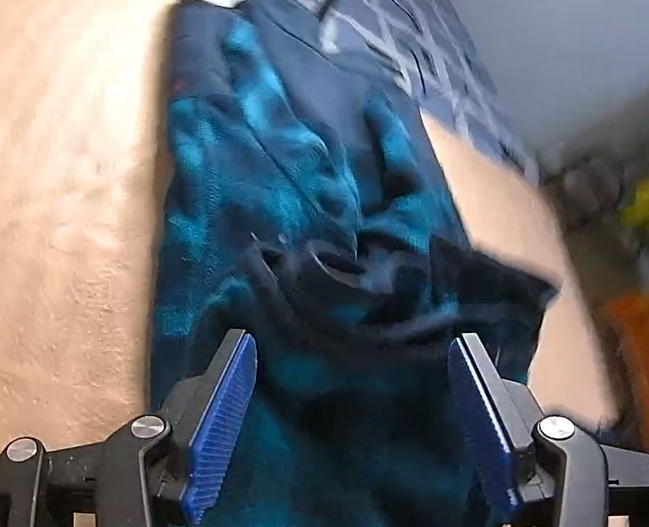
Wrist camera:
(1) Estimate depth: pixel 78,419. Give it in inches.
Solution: 6.7 in
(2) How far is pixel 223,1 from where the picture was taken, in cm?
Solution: 39.7 cm
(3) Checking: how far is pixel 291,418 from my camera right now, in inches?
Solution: 8.1 in
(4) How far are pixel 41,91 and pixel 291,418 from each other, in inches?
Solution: 9.4 in
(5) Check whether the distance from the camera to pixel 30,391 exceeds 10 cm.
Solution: yes
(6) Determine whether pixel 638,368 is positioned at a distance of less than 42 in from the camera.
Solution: no
